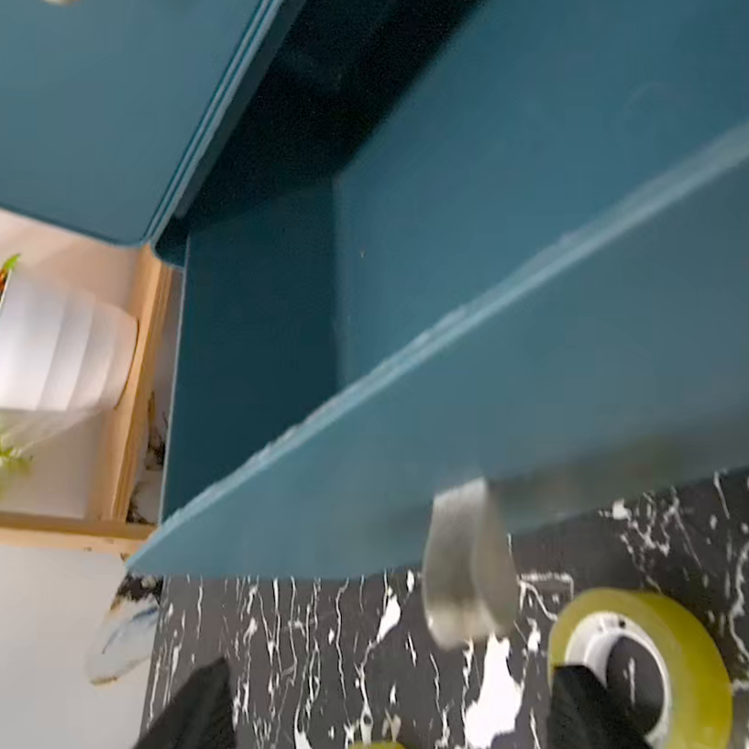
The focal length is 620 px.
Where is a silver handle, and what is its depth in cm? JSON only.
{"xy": [468, 559], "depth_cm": 9.5}
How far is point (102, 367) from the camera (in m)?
0.575
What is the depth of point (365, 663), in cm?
30.5
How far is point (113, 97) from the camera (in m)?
0.144
